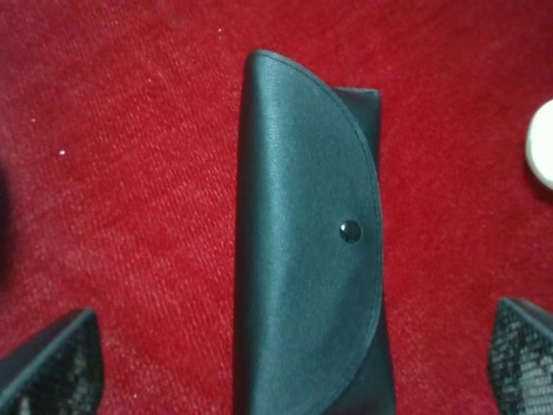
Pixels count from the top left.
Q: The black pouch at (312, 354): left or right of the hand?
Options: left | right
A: right
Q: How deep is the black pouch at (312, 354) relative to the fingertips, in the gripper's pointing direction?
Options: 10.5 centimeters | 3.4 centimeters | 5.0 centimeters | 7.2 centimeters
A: 7.2 centimeters
